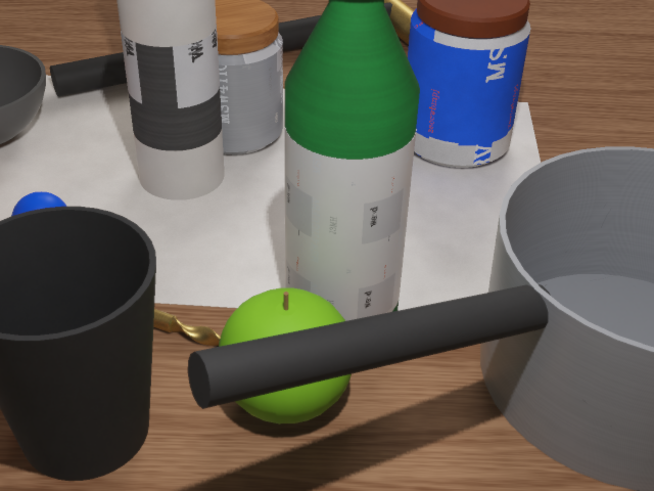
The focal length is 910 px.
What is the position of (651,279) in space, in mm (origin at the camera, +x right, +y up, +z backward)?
(202, -21, -564)

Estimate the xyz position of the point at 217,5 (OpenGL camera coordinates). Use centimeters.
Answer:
(-7.8, 17.0, -64.7)

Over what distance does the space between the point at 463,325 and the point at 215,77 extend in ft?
0.912

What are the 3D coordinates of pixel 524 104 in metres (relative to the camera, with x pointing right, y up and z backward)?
(0.162, 0.115, -0.742)

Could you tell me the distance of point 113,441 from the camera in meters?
0.434

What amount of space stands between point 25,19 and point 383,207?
519 millimetres

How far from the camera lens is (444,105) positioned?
2.075 ft

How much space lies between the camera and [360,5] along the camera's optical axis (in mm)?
412

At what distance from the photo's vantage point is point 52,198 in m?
0.568

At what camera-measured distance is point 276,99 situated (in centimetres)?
66.0

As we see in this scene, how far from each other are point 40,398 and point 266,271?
202mm

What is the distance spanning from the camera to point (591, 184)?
0.528m

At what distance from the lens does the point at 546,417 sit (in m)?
0.451

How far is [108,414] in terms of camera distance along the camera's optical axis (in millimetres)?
418

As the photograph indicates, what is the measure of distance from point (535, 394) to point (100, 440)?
0.693 ft

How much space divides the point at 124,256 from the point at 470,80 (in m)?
0.288

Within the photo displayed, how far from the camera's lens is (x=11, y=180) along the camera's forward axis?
2.100 ft
